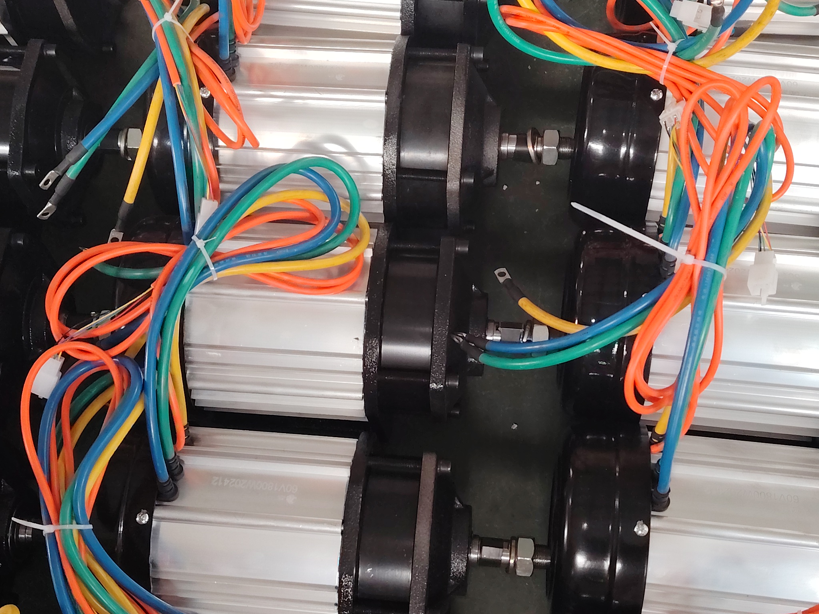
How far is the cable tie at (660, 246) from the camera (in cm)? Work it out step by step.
Edges: (571, 206), (726, 274)
Real size ≈ 10.4 cm
Size in the image = sqrt((726 - 571)^2 + (274 - 206)^2) = 169 px
Focal length ≈ 1110 px
Depth = focal length * real size / size in the image = 1110 * 10.4 / 169 = 68.3 cm
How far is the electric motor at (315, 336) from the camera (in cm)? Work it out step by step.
Edges: (184, 306), (485, 328)
Real size ≈ 22.3 cm
Size in the image = sqrt((485 - 184)^2 + (328 - 306)^2) = 302 px
Depth = focal length * real size / size in the image = 1110 * 22.3 / 302 = 82.0 cm
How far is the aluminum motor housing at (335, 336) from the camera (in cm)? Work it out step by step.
Edges: (183, 309), (485, 332)
Real size ≈ 22.4 cm
Size in the image = sqrt((485 - 183)^2 + (332 - 309)^2) = 303 px
Depth = focal length * real size / size in the image = 1110 * 22.4 / 303 = 82.1 cm
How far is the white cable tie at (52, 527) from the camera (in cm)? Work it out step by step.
Edges: (13, 523), (92, 528)
Real size ≈ 5.1 cm
Size in the image = sqrt((92 - 13)^2 + (528 - 523)^2) = 79 px
Depth = focal length * real size / size in the image = 1110 * 5.1 / 79 = 71.7 cm
